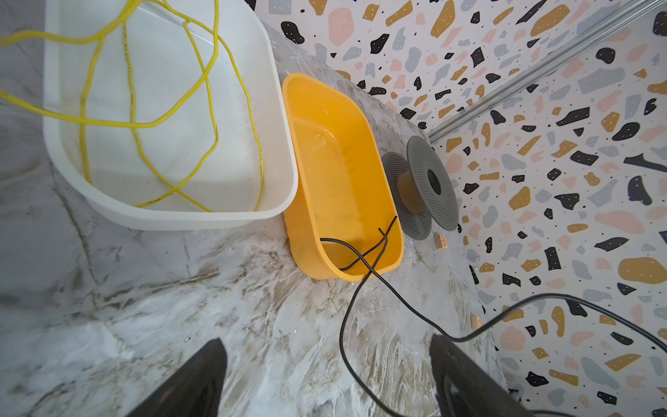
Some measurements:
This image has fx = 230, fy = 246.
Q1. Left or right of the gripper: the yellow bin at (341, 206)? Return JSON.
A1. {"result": "right"}

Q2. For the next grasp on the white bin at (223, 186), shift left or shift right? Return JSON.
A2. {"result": "left"}

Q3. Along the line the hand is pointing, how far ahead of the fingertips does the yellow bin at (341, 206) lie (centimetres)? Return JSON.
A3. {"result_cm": 27.1}

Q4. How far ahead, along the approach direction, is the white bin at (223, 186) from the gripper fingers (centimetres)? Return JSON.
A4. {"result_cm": 17.3}

